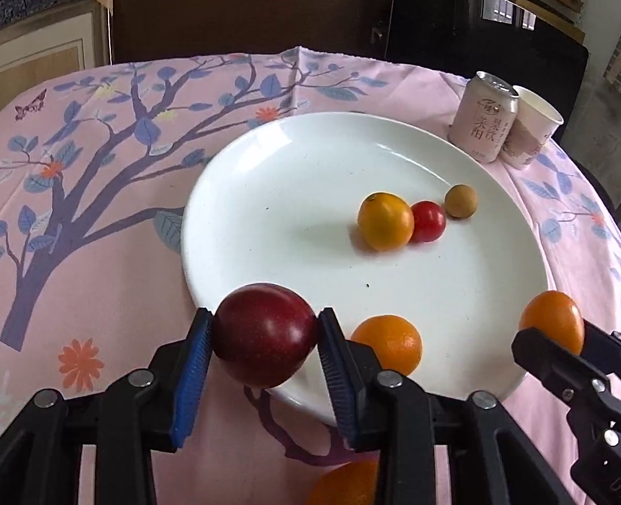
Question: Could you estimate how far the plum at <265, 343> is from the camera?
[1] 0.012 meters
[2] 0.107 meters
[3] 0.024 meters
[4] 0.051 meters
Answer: 2

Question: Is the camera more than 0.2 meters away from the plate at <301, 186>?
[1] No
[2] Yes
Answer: 2

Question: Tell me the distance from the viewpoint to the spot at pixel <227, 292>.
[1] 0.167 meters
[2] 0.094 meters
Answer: 1

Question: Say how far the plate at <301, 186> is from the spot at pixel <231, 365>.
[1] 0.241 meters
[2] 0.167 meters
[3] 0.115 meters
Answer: 2

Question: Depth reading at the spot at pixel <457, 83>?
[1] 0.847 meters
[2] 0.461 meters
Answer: 2

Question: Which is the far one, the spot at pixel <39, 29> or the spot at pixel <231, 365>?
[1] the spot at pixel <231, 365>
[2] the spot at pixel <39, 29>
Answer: 2

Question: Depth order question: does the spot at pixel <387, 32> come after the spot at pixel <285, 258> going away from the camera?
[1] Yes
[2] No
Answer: 1

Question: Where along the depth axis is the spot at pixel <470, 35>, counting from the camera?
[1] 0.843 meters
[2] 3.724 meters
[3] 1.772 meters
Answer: 3

